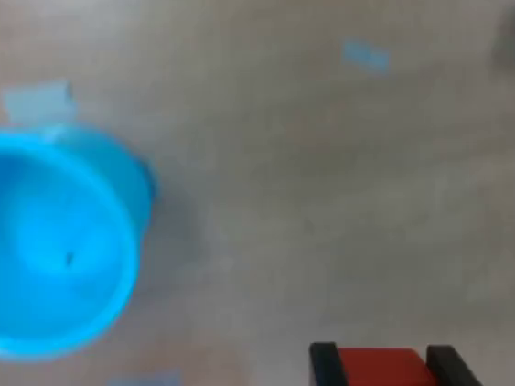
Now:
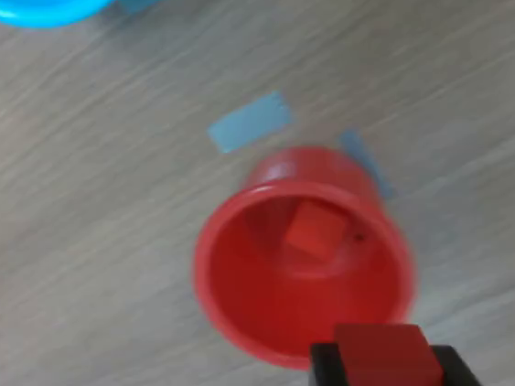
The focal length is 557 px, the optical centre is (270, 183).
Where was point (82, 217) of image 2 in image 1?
out of view
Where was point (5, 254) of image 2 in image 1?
out of view
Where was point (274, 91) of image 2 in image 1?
[171, 375]
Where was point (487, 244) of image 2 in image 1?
out of view
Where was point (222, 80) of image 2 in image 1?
[128, 356]
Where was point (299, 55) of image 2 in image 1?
[201, 354]
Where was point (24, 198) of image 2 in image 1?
out of view
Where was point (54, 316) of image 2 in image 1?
out of view
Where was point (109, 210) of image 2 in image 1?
out of view
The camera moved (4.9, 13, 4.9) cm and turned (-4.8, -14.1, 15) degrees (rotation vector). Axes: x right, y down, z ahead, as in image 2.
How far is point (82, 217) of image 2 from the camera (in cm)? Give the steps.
Match in image 1: out of view, so can't triangulate
Estimated depth ≈ 32.7 cm
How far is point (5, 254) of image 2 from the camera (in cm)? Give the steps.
Match in image 1: out of view, so can't triangulate
Estimated depth ≈ 34.5 cm
